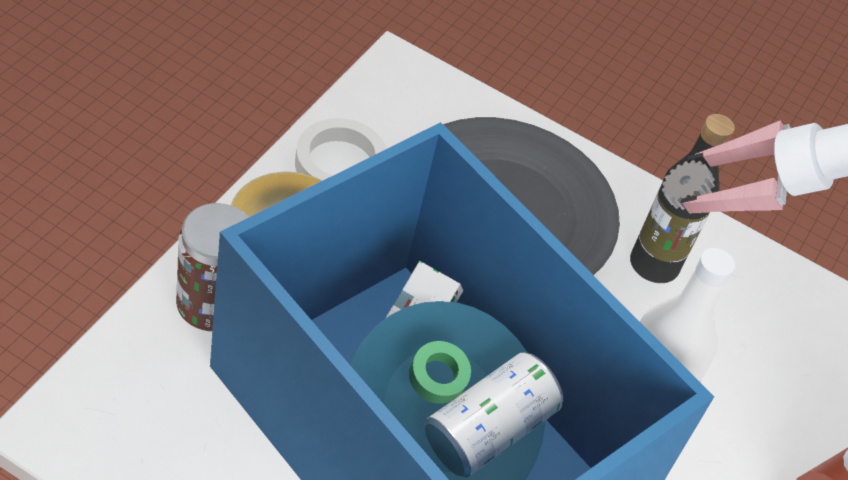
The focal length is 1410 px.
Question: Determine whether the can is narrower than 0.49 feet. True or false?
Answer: True

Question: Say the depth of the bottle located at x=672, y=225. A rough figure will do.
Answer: Estimated at 5 feet.

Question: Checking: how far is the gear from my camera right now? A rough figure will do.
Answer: Roughly 5 feet from the viewpoint.

